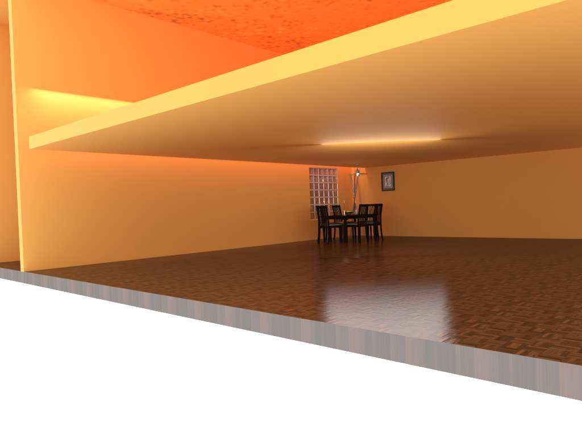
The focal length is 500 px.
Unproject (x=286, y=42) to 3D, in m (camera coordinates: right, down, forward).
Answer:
(-0.09, -3.62, 10.42)

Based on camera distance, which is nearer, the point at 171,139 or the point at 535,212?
the point at 171,139

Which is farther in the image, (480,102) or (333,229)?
(333,229)

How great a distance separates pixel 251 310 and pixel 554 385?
85.6 inches

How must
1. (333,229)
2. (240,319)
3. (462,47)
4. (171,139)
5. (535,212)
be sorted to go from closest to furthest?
(462,47) → (240,319) → (171,139) → (535,212) → (333,229)

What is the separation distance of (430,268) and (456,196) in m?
5.60

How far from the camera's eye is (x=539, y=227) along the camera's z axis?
9.97 m

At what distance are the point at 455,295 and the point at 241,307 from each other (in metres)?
1.80

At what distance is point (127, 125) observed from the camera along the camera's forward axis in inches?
208

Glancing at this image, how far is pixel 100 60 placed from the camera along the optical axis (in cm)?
810

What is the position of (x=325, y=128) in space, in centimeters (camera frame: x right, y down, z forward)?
(41, -107, 596)

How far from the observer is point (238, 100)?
4289 millimetres

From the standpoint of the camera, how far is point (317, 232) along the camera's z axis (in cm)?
1200

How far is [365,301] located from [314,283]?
3.60ft

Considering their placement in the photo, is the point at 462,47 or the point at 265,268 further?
the point at 265,268

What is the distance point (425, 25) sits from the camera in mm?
2838

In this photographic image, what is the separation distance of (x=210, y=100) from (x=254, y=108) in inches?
21.1

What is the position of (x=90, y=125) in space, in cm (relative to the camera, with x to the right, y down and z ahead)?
(-224, -103, 565)

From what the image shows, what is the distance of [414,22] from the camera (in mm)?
2885

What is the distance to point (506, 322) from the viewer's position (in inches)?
128

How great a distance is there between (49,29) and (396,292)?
21.2 ft

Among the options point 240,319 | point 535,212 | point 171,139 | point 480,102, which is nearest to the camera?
point 240,319

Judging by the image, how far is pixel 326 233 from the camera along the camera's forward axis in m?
11.4
